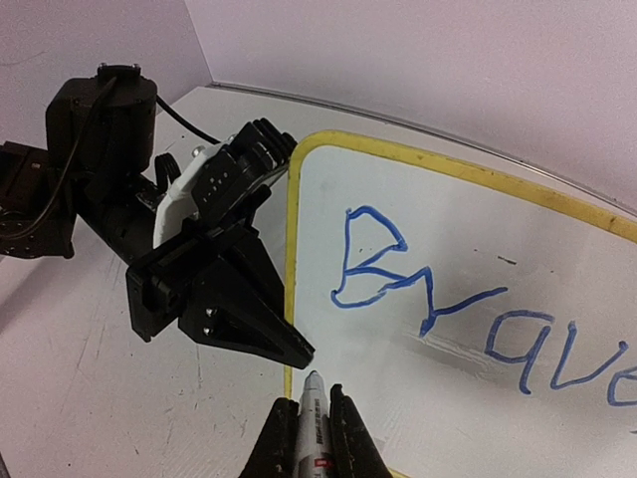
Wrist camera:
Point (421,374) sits 6in from the camera.
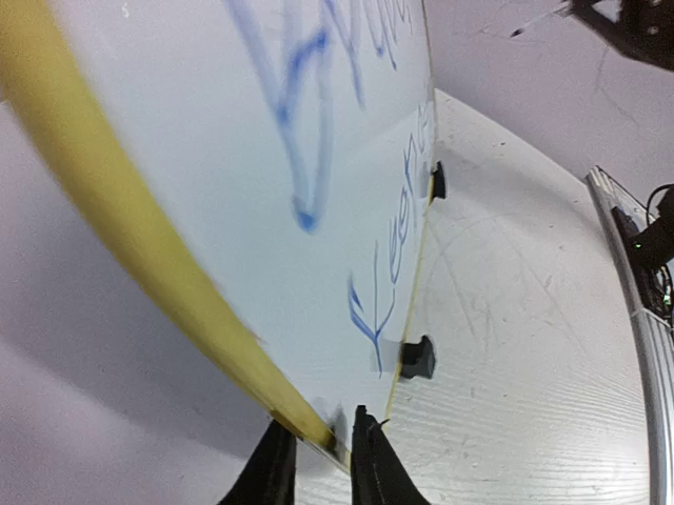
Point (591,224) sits 17in from the camera.
